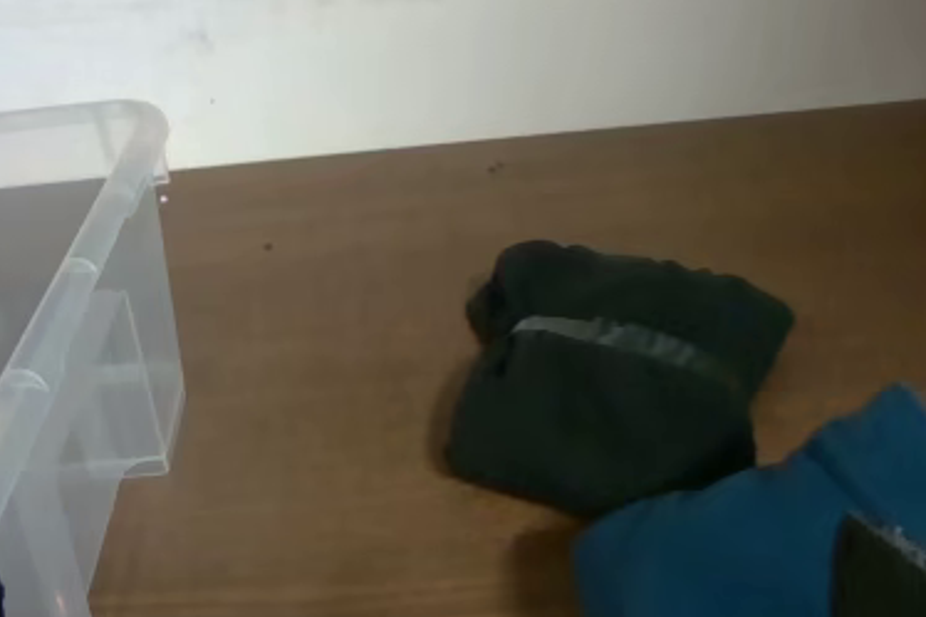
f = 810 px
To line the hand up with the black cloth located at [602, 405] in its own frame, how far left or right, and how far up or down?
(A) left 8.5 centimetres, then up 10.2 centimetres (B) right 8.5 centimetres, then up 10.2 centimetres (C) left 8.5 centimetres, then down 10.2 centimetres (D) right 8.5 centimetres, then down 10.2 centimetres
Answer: (D)
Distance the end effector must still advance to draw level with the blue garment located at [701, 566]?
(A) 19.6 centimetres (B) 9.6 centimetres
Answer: (B)
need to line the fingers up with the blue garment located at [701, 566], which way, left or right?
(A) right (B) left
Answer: (A)
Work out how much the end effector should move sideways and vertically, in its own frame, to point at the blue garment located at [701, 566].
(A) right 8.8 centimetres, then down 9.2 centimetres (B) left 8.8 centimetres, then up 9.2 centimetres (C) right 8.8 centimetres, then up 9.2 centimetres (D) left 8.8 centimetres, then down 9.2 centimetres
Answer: (A)
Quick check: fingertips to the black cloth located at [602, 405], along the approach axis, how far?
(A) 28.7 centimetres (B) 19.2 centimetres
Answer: (B)
